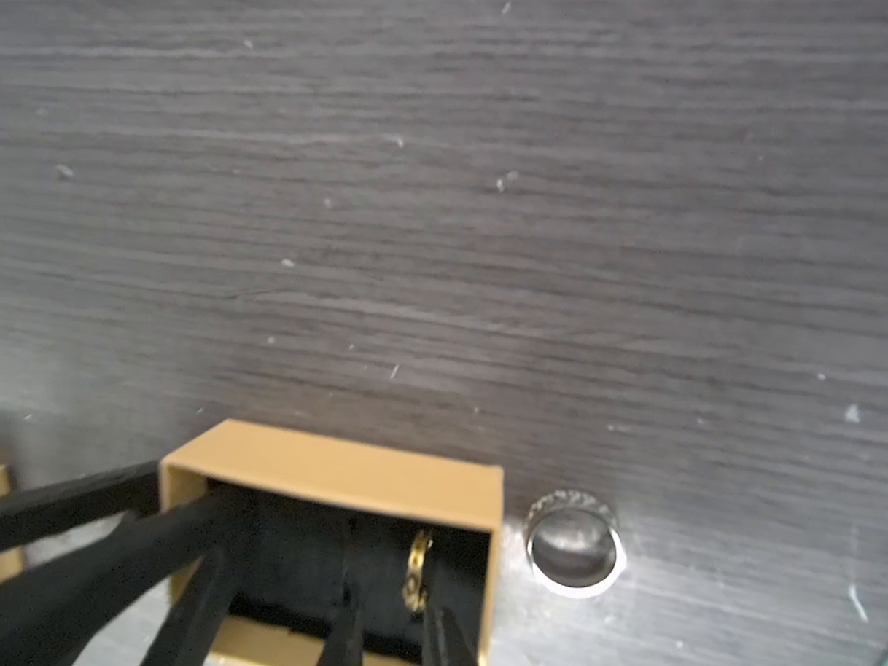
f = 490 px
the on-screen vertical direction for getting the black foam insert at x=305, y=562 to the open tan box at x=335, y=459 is up
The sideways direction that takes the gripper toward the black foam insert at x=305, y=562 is left.
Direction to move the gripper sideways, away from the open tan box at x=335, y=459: right.
